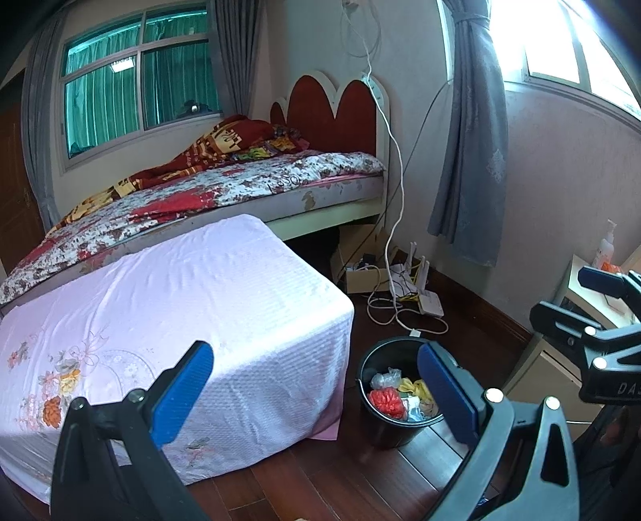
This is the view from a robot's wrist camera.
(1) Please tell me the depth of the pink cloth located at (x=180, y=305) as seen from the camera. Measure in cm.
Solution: 40.4 cm
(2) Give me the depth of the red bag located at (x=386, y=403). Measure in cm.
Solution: 50.5 cm
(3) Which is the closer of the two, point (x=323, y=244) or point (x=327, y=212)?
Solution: point (x=327, y=212)
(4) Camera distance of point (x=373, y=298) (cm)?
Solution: 106.5 cm
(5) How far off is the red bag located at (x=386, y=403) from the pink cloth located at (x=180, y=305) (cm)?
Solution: 49.5 cm
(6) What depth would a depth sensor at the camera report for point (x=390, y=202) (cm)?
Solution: 119.1 cm
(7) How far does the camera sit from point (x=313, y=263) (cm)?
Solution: 131.6 cm
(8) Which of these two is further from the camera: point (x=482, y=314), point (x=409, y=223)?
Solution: point (x=409, y=223)
